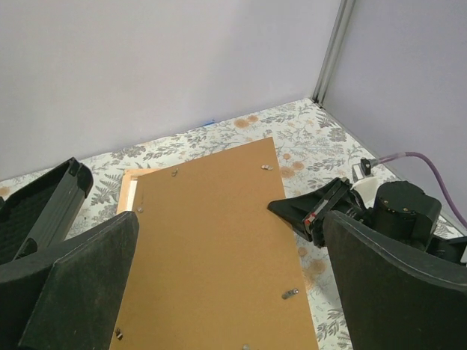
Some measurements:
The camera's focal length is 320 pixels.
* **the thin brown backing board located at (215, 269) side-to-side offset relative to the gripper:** Left: 3.2 cm
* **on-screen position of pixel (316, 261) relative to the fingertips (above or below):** Below
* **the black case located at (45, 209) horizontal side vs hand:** Left
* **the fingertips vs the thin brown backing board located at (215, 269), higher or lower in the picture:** Higher
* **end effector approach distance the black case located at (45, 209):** 15.3 cm
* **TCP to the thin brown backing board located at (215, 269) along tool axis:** 12.3 cm
